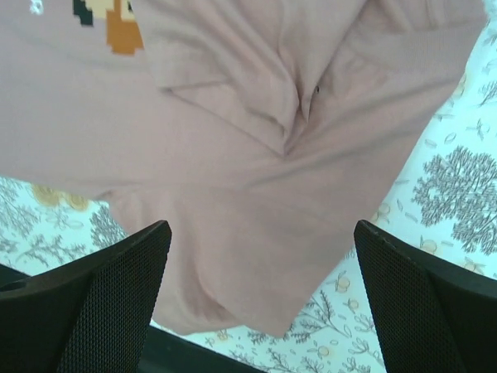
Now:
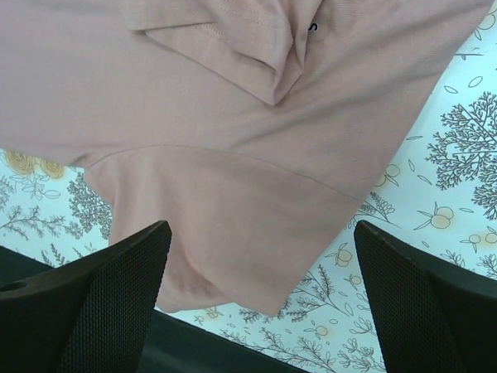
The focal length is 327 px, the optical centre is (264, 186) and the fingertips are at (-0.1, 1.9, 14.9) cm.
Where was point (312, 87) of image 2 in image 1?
[315, 140]
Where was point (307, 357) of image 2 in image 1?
out of view
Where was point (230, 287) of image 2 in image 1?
[241, 310]
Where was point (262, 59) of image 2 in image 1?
[273, 116]
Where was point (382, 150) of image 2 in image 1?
[374, 192]
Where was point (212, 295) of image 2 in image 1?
[224, 318]
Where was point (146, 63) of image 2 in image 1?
[170, 114]
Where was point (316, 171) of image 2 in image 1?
[319, 210]
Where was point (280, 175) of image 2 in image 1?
[287, 212]
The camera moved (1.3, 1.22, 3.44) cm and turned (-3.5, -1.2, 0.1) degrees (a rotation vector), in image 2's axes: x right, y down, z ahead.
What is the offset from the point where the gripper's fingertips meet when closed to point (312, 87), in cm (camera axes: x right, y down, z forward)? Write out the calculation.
Match in image 1: (315, 140)
Lens distortion: small
Corrected for the turn = (315, 140) rotated by (3.5, 1.2, -0.1) degrees = (323, 119)
Shift in y = 119 - 87 = 32 px
Pixels from centre = 119 - 186 = -67 px
Depth = (focal length × move down - pixels from centre × move ahead) / shift = (327 × 1.22 - (-67) × 3.44) / 32 = (398.94 - (-230.48)) / 32 = 629.42 / 32 = 19.7 cm
Right of the camera = (x - centre x) × depth / focal length = (312 - 264) × 19.7 / 327 = 2.9 cm
Down from the camera = (y - centre y) × depth / focal length = (87 - 186) × 19.7 / 327 = -6.0 cm
From the fingertips = (right, down, depth) - fingertips = (2.9, -6.0, 19.7) - (-0.1, 1.9, 14.9) = (3.0, -7.9, 4.8) cm
If I closed now, would that point be between the fingertips? no
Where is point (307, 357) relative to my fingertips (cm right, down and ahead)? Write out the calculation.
Match in image 1: out of view, so can't triangulate
Depth ≈ 26.6 cm
Right of the camera ≈ 3.6 cm
Down from the camera ≈ 14.1 cm
From the fingertips = (right, down, depth) - fingertips = (3.6, 14.1, 26.6) - (-0.1, 1.9, 14.9) = (3.7, 12.2, 11.7) cm
If I closed now, would that point be between the fingertips? no
